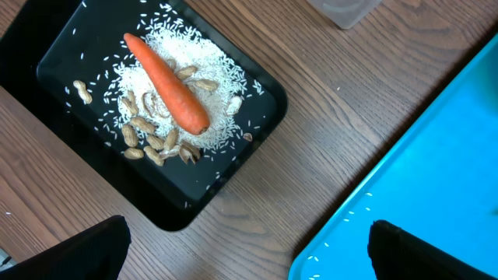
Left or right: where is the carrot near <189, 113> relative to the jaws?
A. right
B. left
B

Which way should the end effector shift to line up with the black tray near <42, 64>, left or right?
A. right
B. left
B

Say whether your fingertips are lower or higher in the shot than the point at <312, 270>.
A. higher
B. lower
A

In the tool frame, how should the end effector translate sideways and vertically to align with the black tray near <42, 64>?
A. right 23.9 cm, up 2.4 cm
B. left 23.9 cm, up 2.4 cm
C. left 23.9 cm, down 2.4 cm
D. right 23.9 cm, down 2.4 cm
B

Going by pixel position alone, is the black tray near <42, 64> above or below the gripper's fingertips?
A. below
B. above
B

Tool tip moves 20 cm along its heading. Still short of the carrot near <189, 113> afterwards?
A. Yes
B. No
B

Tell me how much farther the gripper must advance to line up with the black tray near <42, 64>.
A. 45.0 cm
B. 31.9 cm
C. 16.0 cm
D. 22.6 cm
D

